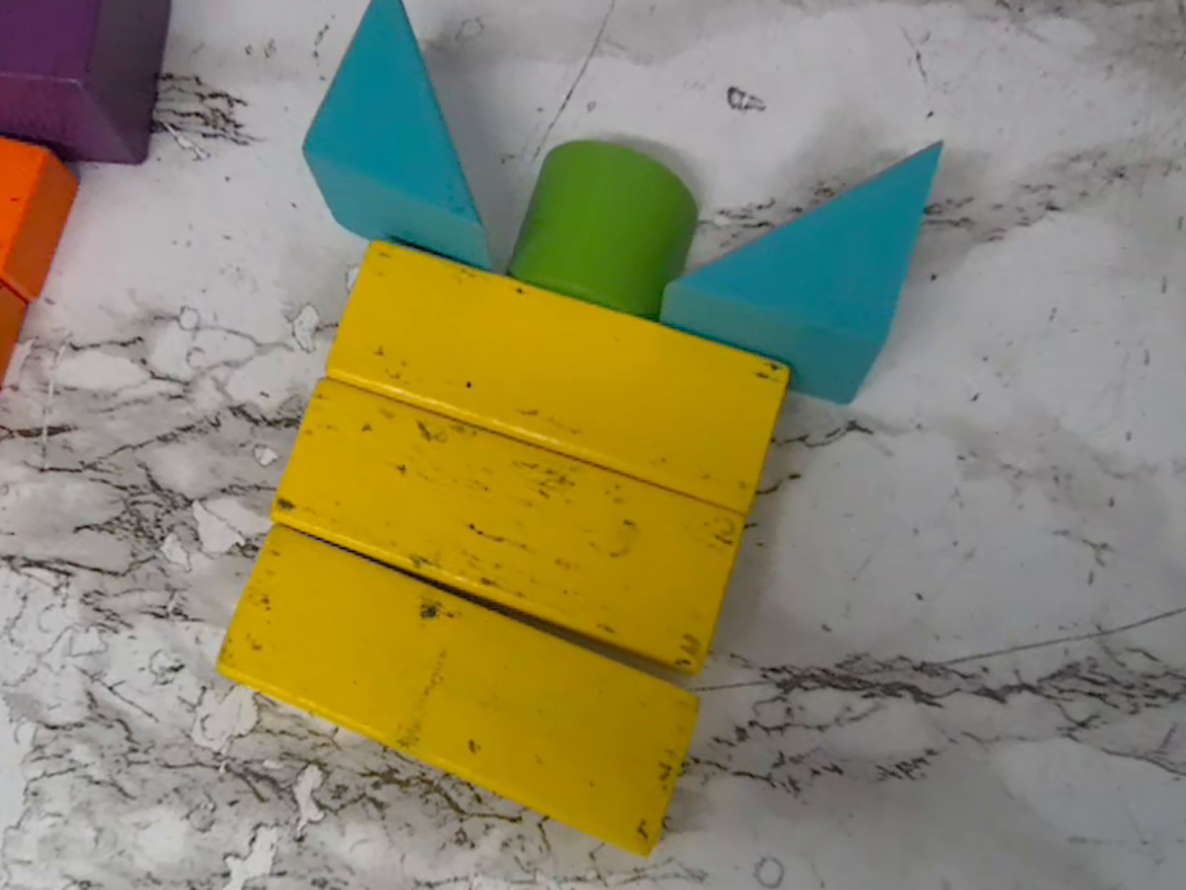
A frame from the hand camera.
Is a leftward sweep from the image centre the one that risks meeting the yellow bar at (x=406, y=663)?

yes

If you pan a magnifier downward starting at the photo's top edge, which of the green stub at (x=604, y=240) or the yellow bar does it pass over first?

the green stub

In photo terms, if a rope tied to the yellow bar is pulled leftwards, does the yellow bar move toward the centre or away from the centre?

away from the centre

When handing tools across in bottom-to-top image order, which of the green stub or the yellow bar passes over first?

the yellow bar

